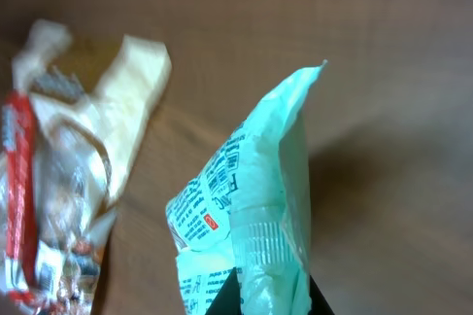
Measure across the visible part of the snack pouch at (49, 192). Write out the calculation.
Physical size ≈ 21.3 cm
Edge pixels: (15, 300), (99, 41)
Apparent size = √((99 − 15)² + (300 − 41)²) = 272 px
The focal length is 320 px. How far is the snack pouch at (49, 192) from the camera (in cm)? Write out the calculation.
Depth = focal length × physical size / apparent size = 320 × 21.3 / 272 = 25.1 cm
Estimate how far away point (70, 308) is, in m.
0.236
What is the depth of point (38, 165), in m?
0.237
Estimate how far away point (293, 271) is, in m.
0.075
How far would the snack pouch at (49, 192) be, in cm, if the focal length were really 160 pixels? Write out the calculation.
Depth = focal length × physical size / apparent size = 160 × 21.3 / 272 = 12.5 cm
